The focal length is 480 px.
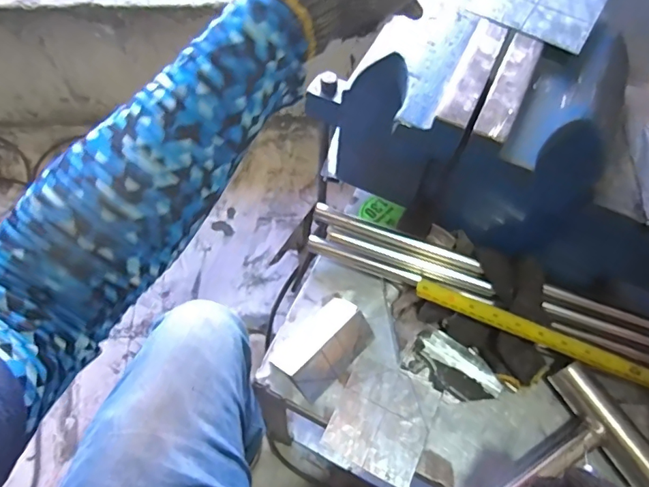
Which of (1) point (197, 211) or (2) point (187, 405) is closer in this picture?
(1) point (197, 211)

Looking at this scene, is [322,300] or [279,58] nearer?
[279,58]

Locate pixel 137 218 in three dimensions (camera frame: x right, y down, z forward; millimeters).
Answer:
(-101, -13, 256)

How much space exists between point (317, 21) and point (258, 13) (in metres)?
0.033

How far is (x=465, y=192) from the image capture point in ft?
1.617

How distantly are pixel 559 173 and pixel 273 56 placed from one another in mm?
278

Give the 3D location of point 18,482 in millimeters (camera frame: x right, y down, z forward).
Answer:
(-573, 445, 903)

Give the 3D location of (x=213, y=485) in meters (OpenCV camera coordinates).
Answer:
(-0.109, 0.234, 0.475)

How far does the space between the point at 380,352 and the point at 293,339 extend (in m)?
0.095

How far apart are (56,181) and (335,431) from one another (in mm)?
355

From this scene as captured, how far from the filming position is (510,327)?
0.499 metres

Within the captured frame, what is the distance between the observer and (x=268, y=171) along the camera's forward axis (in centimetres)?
124.9

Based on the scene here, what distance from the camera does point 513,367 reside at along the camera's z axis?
49.3cm

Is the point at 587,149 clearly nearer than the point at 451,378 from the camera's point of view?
Yes

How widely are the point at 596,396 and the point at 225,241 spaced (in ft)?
2.805

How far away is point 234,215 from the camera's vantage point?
46.57 inches

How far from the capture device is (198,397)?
1.670ft

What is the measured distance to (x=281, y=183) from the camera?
1.249 metres

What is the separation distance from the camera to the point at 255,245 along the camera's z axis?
115.0 centimetres

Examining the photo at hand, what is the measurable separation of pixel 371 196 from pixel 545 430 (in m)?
0.313

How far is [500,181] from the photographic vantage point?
0.433m

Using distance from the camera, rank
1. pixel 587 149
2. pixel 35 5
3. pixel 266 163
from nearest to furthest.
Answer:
pixel 587 149, pixel 35 5, pixel 266 163

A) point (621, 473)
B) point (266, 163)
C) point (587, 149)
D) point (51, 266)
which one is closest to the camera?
point (51, 266)
